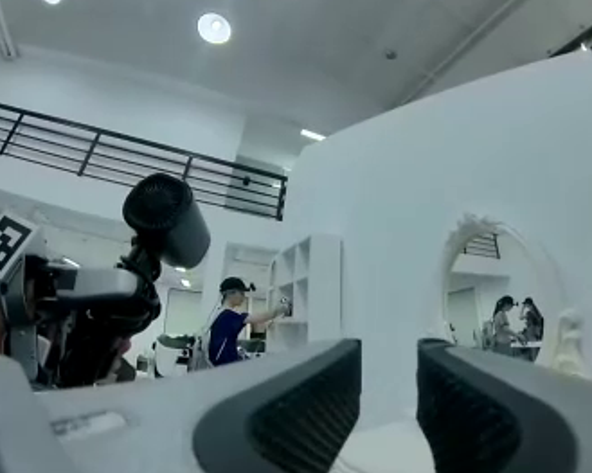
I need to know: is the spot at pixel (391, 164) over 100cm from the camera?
Yes
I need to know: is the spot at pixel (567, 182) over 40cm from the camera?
Yes
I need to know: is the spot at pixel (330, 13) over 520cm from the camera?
No
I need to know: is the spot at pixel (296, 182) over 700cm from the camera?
No
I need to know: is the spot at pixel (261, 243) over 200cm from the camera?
Yes
